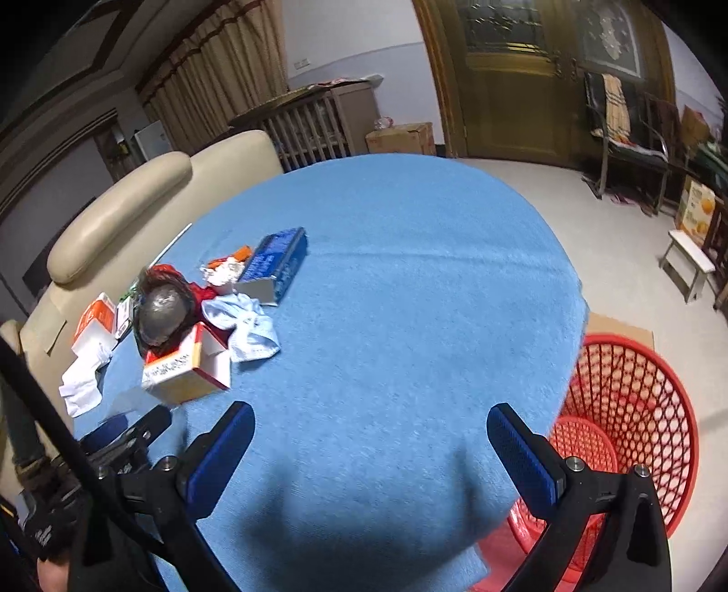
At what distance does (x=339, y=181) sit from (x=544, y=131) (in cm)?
230.3

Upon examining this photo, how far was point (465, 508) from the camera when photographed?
0.410 feet

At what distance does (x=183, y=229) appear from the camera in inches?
25.24

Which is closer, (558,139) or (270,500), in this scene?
(270,500)

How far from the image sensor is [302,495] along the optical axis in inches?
5.99

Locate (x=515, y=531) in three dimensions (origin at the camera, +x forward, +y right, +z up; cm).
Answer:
(13.6, 10.5, -15.1)

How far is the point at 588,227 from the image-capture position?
116.9 centimetres

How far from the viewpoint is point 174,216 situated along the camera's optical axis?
24.89 inches

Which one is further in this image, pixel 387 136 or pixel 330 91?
pixel 387 136

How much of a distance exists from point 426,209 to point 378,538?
36.5 cm

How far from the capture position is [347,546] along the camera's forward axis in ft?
0.407

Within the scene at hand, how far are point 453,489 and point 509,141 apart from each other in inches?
104.59

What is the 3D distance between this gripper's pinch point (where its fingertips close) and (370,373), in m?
0.075

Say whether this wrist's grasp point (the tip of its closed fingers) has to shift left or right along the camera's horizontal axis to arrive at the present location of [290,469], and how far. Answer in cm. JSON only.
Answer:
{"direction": "left", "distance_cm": 5.4}

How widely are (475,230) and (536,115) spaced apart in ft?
7.840

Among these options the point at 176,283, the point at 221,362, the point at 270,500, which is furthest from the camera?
the point at 221,362

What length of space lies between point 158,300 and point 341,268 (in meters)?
0.190

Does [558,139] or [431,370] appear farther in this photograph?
[558,139]

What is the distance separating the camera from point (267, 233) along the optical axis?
42.8 centimetres

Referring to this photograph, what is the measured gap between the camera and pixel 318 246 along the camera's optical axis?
34.7 cm

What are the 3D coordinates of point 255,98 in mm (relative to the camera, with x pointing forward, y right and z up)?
(2185, -1242, 2459)

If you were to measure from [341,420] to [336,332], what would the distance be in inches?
3.21

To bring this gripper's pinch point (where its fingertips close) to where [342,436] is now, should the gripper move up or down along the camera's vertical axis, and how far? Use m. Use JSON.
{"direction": "down", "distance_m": 0.041}

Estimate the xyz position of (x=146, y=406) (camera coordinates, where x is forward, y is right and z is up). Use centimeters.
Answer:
(23.7, -25.7, -10.0)

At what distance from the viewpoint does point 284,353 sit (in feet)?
0.781

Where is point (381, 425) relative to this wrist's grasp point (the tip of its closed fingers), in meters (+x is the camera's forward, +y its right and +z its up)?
(0.045, 0.008, -0.033)

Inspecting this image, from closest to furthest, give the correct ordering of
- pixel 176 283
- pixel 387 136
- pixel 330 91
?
pixel 176 283 < pixel 330 91 < pixel 387 136
